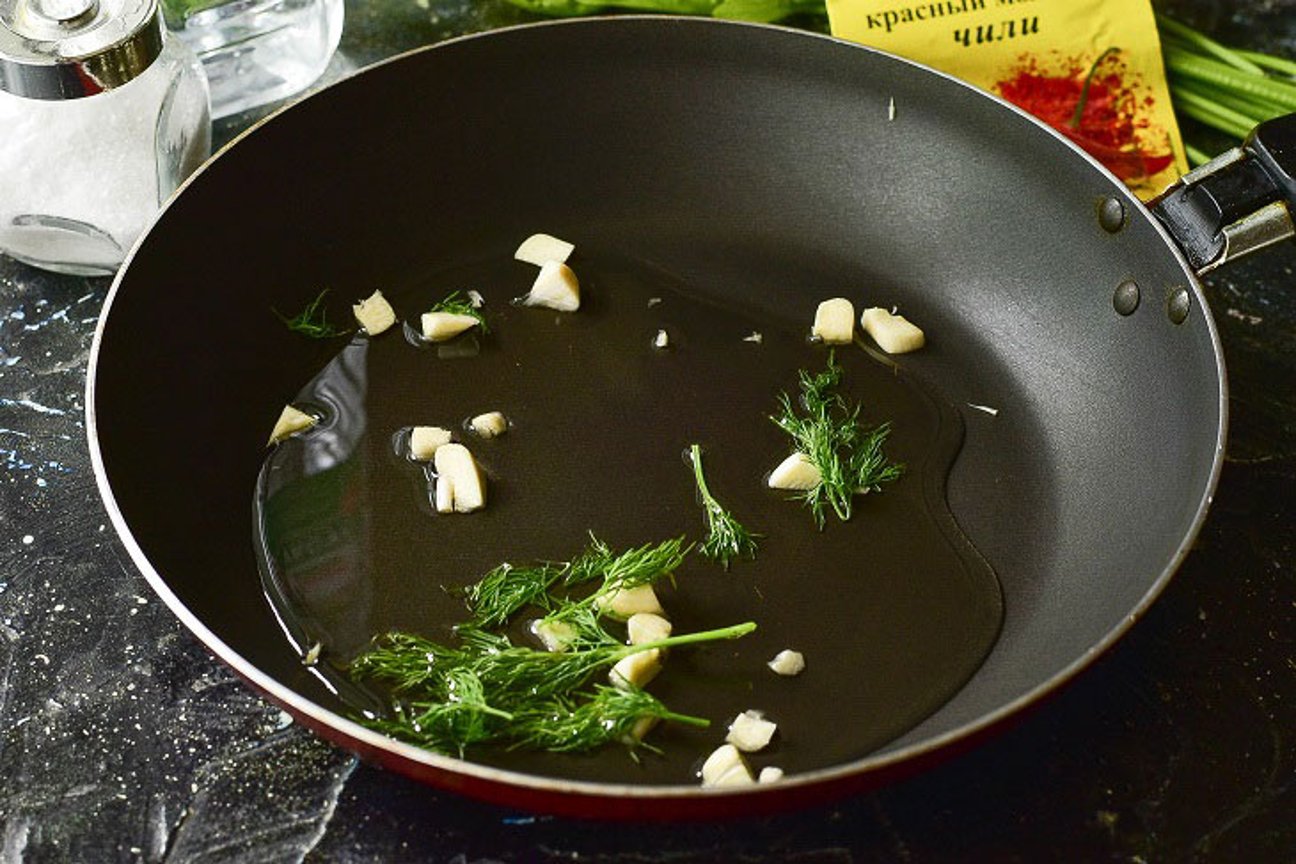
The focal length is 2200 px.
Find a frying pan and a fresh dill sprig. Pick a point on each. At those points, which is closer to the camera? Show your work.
Frying pan: at (744, 229), depth ≈ 60.8 cm
Fresh dill sprig: at (512, 692), depth ≈ 48.9 cm
Compare the depths: 48.9 < 60.8
Answer: fresh dill sprig
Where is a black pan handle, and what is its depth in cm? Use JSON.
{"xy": [1236, 199], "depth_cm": 52.1}
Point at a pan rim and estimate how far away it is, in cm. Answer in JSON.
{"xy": [592, 786], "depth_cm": 43.7}
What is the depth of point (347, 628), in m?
0.512
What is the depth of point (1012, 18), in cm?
62.7
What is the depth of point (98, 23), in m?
0.541
